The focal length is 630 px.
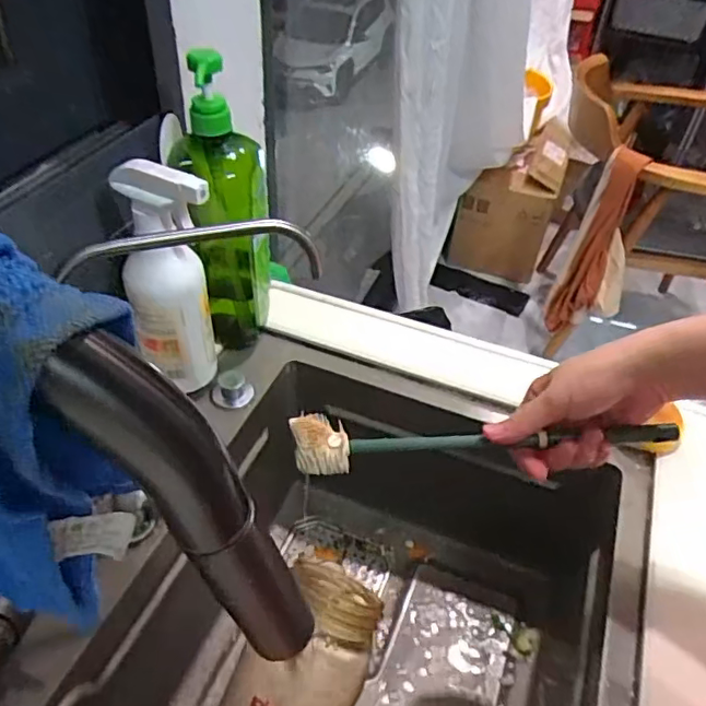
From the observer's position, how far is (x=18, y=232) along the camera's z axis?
1.713 ft

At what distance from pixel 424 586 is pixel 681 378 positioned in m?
0.40

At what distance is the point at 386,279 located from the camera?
197.3cm

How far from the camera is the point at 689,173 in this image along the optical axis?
1.35 m

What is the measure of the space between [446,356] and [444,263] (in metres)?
1.33

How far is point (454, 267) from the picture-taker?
6.592 feet

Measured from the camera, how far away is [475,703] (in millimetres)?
632

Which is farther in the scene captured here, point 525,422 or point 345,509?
point 345,509

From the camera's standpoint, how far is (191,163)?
57.6 cm

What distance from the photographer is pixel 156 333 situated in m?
0.57

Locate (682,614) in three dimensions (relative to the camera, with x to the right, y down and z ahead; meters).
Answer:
(0.254, 0.202, 0.488)

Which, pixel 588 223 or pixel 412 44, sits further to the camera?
pixel 588 223

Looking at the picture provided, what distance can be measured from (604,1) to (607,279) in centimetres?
125.7

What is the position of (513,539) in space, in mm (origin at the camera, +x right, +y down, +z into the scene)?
(192, 223, 759)

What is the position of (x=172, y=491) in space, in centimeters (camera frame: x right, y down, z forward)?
(-5.4, 4.1, 18.8)

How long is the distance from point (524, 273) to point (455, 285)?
0.23 metres

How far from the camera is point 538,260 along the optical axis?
204.2cm

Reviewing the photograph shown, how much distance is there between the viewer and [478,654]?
0.67 m

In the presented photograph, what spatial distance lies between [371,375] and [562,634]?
0.34 meters

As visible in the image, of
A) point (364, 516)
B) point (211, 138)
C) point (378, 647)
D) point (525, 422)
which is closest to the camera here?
point (525, 422)

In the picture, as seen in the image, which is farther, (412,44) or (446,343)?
(412,44)

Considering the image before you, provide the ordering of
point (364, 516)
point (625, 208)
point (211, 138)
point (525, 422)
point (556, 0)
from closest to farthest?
1. point (525, 422)
2. point (211, 138)
3. point (364, 516)
4. point (625, 208)
5. point (556, 0)

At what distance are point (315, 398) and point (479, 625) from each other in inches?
12.04
